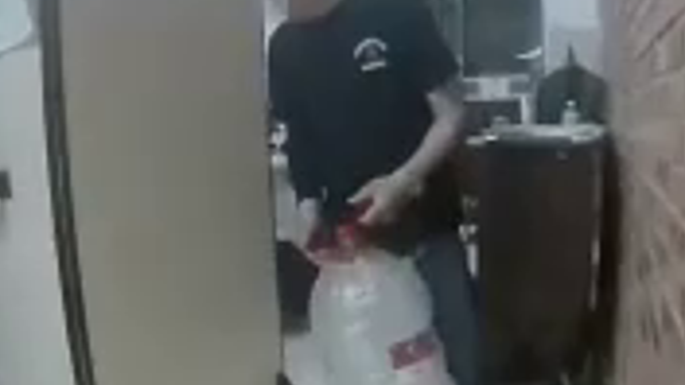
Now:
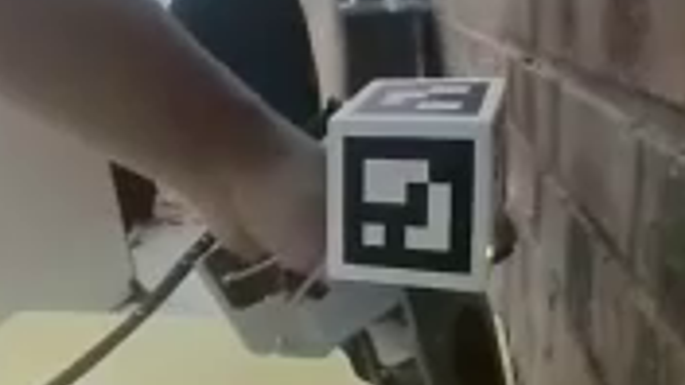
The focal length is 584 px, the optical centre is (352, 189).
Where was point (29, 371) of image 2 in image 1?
out of view
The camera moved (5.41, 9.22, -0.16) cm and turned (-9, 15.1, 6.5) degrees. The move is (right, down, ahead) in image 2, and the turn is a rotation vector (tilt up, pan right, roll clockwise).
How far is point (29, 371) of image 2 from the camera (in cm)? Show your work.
Same point in image 1: out of view, so can't triangulate
Depth by eye ≈ 57.0 cm
